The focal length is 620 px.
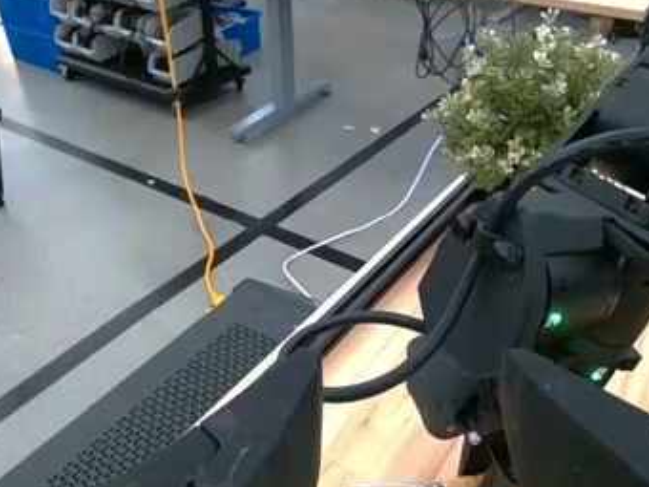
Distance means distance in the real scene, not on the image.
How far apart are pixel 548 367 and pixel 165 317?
1.843m

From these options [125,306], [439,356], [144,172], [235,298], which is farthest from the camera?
[144,172]

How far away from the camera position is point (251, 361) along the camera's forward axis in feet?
2.426

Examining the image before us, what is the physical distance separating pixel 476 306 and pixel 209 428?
20.0 centimetres

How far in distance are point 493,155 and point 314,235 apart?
167.2 cm

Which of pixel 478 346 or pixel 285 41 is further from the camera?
pixel 285 41

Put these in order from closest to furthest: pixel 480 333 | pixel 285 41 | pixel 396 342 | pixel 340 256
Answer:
pixel 480 333, pixel 396 342, pixel 340 256, pixel 285 41

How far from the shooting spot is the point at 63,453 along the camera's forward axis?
2.099 ft

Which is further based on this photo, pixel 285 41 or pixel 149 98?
pixel 149 98

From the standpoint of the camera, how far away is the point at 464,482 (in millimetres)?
392

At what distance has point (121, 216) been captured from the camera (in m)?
2.327

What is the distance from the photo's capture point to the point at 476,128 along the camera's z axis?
0.551 m

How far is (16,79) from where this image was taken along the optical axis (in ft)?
11.216

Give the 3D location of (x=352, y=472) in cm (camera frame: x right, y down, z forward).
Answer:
(2.0, 16.0, 42.3)

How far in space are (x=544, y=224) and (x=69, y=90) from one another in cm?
345.4

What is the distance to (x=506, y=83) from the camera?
53.8cm

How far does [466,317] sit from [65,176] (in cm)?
257.8

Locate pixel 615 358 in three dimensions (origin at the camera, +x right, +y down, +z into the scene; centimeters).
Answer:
(14.7, 5.8, 30.0)

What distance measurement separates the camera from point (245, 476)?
2.50 inches

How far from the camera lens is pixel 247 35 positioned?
3539 millimetres

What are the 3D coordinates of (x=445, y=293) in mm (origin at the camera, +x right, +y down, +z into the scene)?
(55, 22, 273)

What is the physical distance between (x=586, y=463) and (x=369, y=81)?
3467 millimetres
